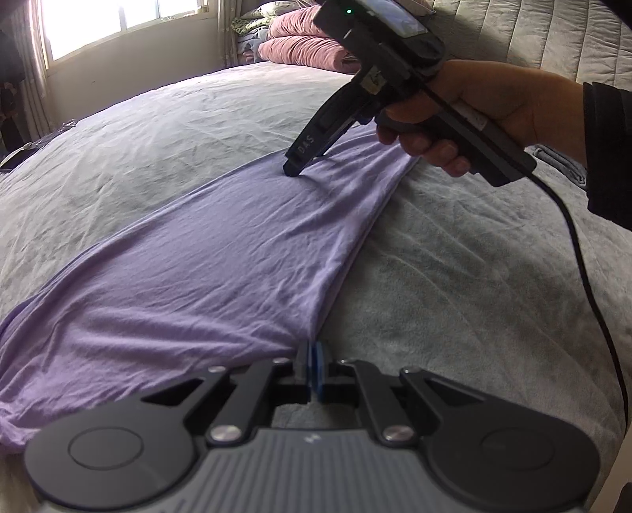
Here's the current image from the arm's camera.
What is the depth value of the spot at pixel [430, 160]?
204 mm

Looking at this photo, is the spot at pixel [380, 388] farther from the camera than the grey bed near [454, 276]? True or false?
false

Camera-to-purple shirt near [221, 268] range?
200 mm

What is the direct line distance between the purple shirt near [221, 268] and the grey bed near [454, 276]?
166 mm

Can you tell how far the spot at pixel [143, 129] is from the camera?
516 mm

